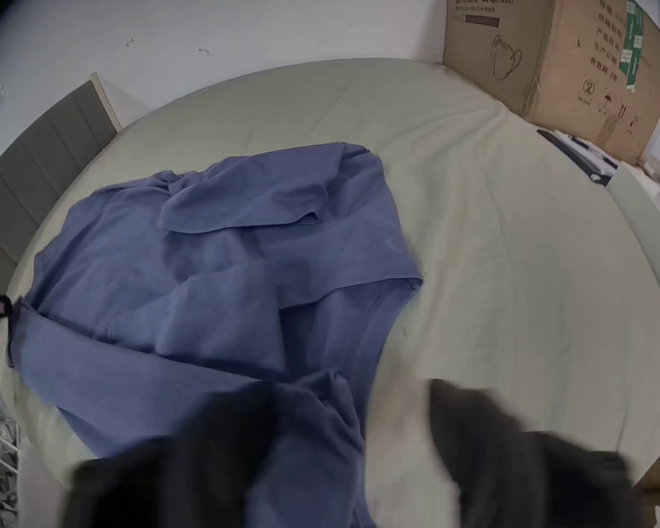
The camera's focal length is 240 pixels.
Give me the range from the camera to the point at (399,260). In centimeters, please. 15.4
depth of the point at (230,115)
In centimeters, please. 40.1
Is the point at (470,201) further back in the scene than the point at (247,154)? No
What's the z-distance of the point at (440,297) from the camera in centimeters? 14.7
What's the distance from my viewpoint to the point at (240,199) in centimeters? 19.4
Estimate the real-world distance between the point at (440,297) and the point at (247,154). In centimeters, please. 27.2
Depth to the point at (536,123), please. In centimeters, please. 33.9
